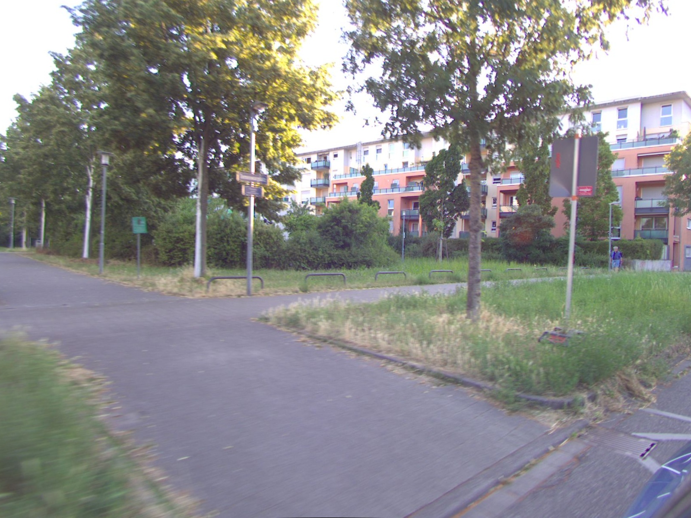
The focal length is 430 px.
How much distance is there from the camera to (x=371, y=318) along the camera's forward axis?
25.1 ft

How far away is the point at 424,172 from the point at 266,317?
52.0 meters

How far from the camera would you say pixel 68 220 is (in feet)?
96.0

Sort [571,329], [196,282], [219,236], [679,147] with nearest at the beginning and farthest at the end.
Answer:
[571,329] < [196,282] < [219,236] < [679,147]

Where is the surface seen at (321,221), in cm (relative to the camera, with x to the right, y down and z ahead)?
(-121, -180, 2130)

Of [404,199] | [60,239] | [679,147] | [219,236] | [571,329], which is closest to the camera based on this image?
[571,329]

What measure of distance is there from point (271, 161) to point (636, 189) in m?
41.7

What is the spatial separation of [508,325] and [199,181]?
9073mm

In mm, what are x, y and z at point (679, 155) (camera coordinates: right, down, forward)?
(18744, -5591, 24650)

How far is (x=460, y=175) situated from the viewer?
184 ft

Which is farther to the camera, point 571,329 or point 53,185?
point 53,185

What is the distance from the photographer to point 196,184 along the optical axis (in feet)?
40.0

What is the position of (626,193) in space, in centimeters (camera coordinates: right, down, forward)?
(2714, -613, 4231)

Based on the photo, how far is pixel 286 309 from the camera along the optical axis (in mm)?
7372

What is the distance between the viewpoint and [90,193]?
67.3ft

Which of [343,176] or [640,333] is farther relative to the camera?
[343,176]

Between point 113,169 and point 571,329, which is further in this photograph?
point 113,169

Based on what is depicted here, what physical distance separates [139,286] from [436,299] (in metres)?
7.77

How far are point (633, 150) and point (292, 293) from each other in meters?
45.0

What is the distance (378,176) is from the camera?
60.9 metres

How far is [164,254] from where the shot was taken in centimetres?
2070

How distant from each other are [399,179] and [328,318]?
2094 inches

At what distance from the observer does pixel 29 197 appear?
3023 cm
